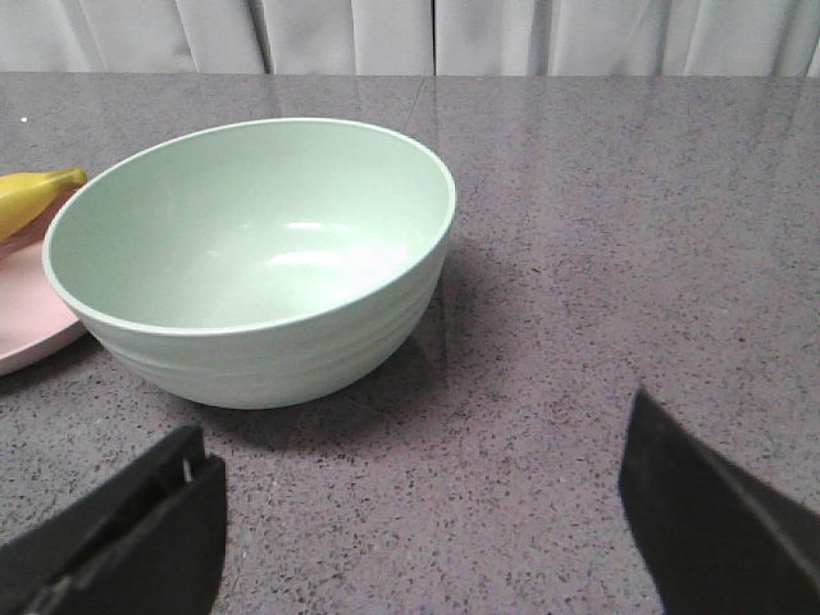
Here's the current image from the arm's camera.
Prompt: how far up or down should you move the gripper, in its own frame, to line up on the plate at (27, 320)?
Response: 8.4 centimetres down

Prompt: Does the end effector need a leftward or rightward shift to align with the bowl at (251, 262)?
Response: Left

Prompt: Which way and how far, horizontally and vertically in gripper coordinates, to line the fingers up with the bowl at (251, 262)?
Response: 10.4 centimetres left; 5.2 centimetres down

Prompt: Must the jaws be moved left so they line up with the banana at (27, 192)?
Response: Yes

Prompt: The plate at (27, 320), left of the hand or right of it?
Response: Left

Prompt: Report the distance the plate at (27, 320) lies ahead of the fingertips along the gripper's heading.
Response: 26.4 centimetres

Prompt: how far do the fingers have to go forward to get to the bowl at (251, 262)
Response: 28.6 centimetres

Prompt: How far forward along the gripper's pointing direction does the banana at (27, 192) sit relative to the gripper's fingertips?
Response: 34.5 centimetres

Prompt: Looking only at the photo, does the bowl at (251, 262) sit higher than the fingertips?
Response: Yes

